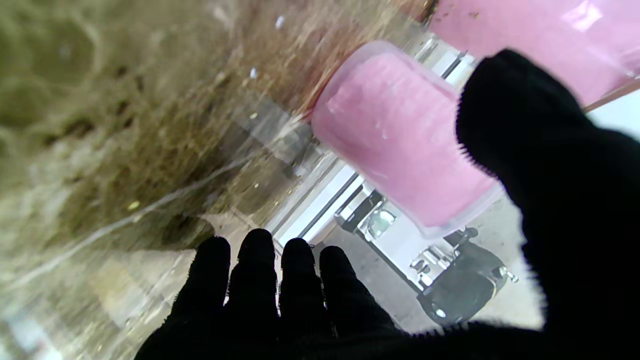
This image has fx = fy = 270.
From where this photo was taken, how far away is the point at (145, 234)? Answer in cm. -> about 9.8 cm
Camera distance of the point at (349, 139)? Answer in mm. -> about 123 mm
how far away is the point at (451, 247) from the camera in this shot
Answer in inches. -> about 14.9 in
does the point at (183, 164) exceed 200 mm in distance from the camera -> no
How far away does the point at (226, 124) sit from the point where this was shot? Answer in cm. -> about 8.8 cm
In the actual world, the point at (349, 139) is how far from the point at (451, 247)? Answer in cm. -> about 33.0 cm
